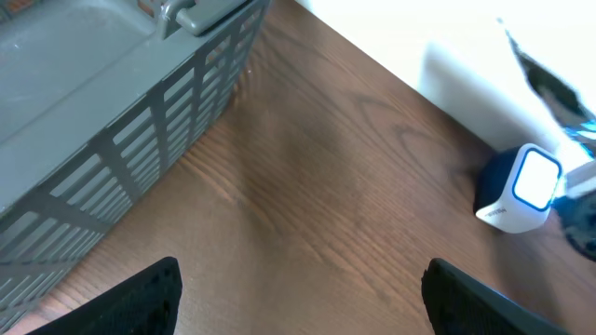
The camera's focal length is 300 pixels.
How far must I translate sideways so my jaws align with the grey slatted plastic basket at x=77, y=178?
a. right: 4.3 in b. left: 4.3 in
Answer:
b. left: 4.3 in
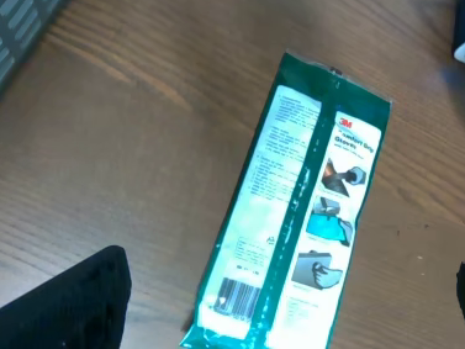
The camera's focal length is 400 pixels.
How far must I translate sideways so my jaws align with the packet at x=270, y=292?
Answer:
left: 0.7 in
